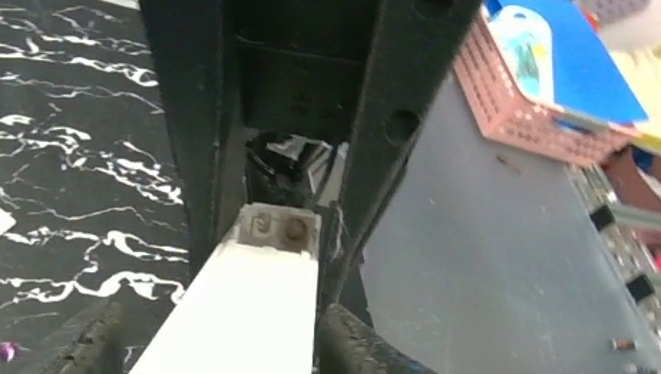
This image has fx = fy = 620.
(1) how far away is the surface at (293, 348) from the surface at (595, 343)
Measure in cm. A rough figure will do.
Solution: They're about 66 centimeters apart.
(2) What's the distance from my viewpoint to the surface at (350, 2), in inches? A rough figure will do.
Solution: It's roughly 6 inches from the lens.
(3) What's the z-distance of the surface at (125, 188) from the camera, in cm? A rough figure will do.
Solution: Approximately 53 centimeters.
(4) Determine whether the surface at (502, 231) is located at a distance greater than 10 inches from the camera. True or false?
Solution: true
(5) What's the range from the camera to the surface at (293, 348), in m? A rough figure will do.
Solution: 0.11 meters or so.
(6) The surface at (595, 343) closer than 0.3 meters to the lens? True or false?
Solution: false
